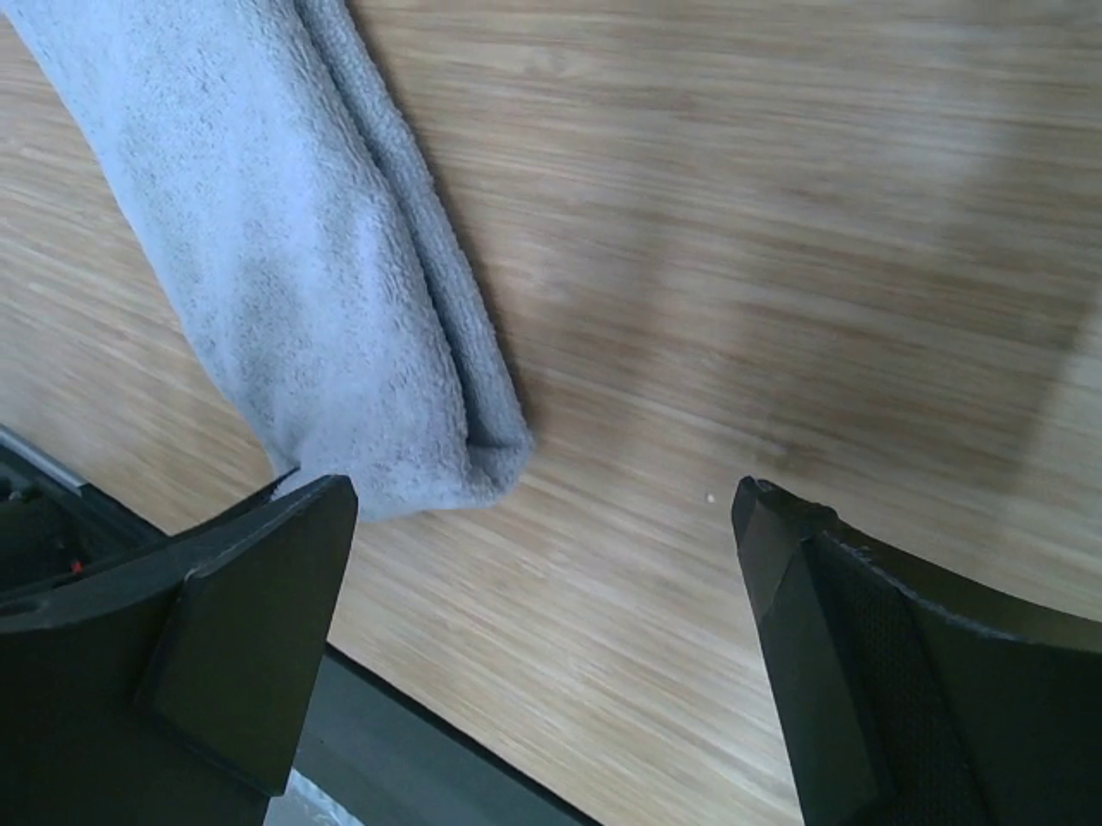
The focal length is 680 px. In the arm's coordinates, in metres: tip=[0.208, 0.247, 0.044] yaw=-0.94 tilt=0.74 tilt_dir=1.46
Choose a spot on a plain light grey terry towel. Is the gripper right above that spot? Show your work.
Plain light grey terry towel: pixel (250, 138)
Going straight down, the gripper lands at: (613, 441)
Error right in the image: about -0.102 m
Error up in the image: about 0.072 m
Image right, in the arm's axes = (cos(yaw), sin(yaw)) = (cos(-0.94), sin(-0.94)) = (0.590, -0.808)
Image up, in the arm's axes = (-sin(yaw), cos(yaw)) = (0.808, 0.590)
Move = error right * image right + error up * image up = -0.102 * (0.590, -0.808) + 0.072 * (0.808, 0.590) = (-0.002, 0.125) m
Goal = tip + move = (0.208, 0.247) + (-0.002, 0.125) = (0.206, 0.372) m
Distance to move = sqrt((-0.002)^2 + 0.125^2) = 0.125 m
Lined up (within 0.02 m)? 0.125 >= 0.02, so no
